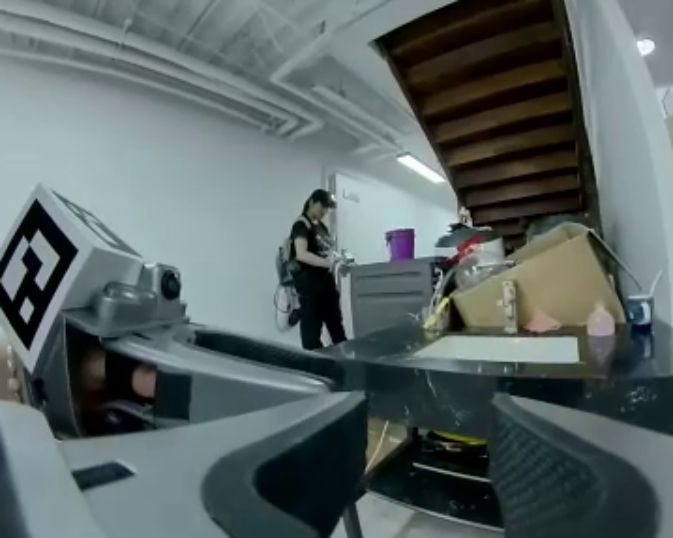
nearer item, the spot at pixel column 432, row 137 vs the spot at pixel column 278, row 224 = the spot at pixel column 432, row 137
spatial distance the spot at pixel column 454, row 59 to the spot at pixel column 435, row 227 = 3.11 meters
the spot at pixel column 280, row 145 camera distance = 2.84 meters
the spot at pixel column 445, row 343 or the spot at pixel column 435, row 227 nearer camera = the spot at pixel column 445, row 343
